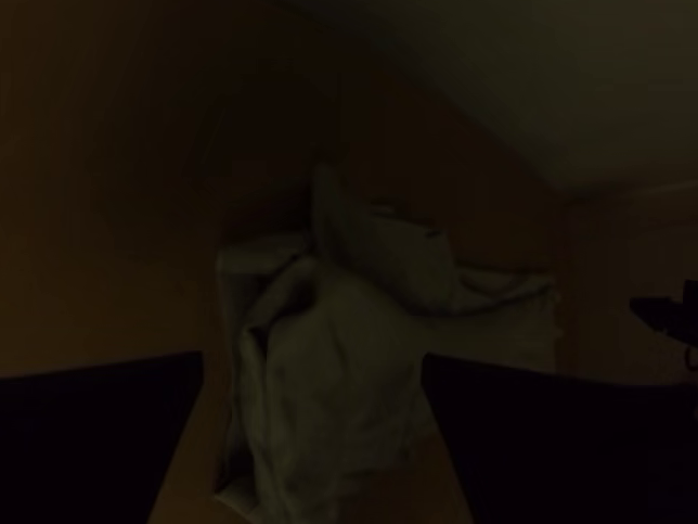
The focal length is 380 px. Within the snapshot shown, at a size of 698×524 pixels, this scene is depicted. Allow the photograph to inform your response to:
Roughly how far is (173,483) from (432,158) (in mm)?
387

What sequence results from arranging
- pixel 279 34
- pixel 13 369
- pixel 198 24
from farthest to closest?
pixel 279 34, pixel 198 24, pixel 13 369

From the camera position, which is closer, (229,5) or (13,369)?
(13,369)

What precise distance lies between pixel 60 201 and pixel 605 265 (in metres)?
1.17

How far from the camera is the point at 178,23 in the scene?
21.1 cm

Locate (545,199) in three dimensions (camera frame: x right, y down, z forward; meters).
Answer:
(0.448, -0.141, 0.759)

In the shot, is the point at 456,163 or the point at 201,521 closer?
the point at 201,521

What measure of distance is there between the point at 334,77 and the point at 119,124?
20.1 cm

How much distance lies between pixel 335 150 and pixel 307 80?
0.07m

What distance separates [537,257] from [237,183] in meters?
0.59

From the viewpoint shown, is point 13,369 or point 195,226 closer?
point 13,369

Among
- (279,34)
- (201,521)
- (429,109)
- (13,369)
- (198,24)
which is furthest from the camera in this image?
(429,109)

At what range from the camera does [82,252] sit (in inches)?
6.20

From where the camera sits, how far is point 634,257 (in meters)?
0.86

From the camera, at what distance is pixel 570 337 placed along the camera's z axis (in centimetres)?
79.3

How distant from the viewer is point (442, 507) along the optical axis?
0.34m

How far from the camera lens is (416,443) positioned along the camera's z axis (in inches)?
12.26

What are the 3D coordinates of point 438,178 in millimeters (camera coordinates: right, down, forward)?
(100, -92, 402)

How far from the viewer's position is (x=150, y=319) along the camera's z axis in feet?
0.59

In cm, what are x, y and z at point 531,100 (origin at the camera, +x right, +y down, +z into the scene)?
(28.3, -24.4, 48.5)

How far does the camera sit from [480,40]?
36.3 centimetres

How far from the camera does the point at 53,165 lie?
0.487 feet

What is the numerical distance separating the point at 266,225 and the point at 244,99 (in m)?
0.10
